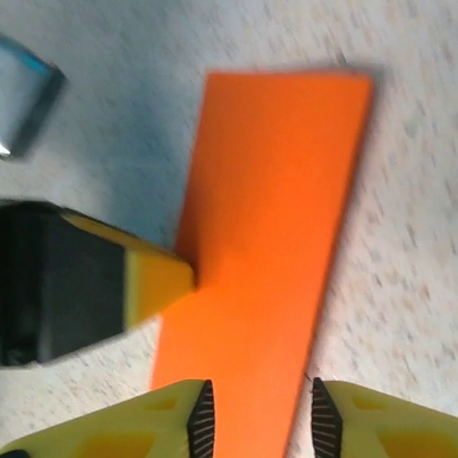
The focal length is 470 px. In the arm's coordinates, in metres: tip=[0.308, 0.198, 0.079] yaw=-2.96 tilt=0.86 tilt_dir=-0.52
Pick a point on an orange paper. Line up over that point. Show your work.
Orange paper: pixel (280, 135)
Going straight down, the gripper lands at: (419, 345)
Gap right in the picture: about -0.055 m
Gap up in the picture: about 0.077 m
Picture right, in the arm's axes = (cos(yaw), sin(yaw)) = (cos(-2.96), sin(-2.96)) = (-0.984, -0.181)
Picture up, in the arm's axes = (-sin(yaw), cos(yaw)) = (0.181, -0.984)
Move = gap right * picture right + gap up * picture up = -0.055 * (-0.984, -0.181) + 0.077 * (0.181, -0.984) = (0.068, -0.066) m
Goal = tip + move = (0.308, 0.198) + (0.068, -0.066) = (0.376, 0.132) m
Length of the move = sqrt(0.068^2 + (-0.066)^2) = 0.095 m
Lined up before moving (within 0.02 m)? 0.095 >= 0.02, so no
